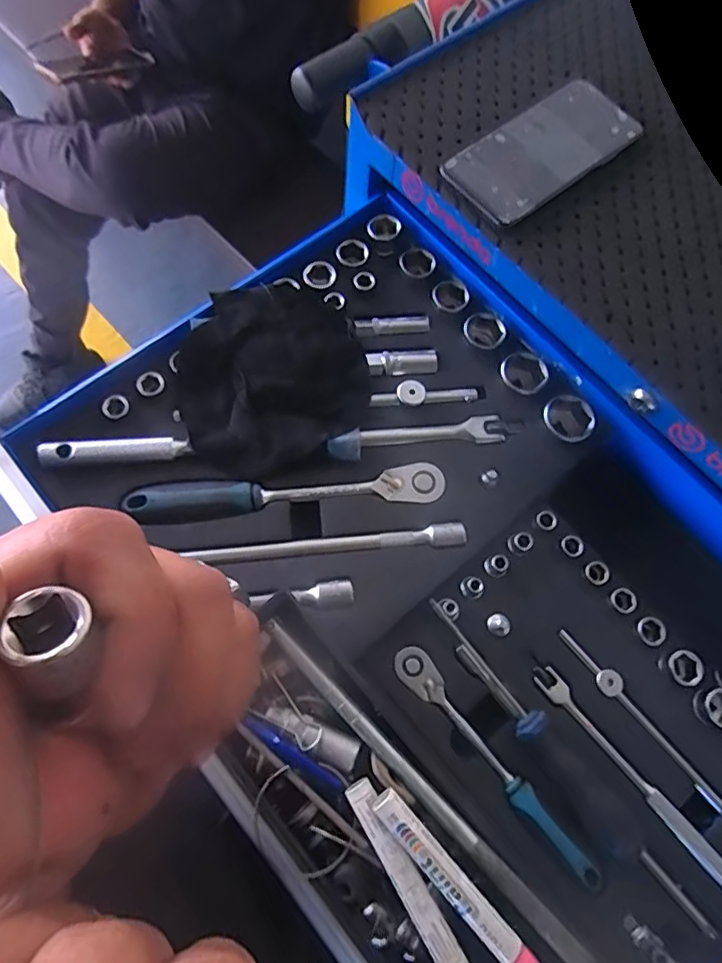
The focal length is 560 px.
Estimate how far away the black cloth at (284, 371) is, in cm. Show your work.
Opposite edges: (175, 384), (370, 384)
True span parallel to the image plane ≈ 15.7 cm
Apparent span = 370 − 175 = 195 px
Distance = focal length × true span ÷ apparent span = 560 × 15.7 ÷ 195 = 45.1 cm
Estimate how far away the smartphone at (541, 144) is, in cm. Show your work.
Opposite edges: (468, 201), (614, 102)
True span parallel to the image plane ≈ 13.9 cm
Apparent span = √((614 − 468)² + (201 − 102)²) = 176 px
Distance = focal length × true span ÷ apparent span = 560 × 13.9 ÷ 176 = 44.2 cm
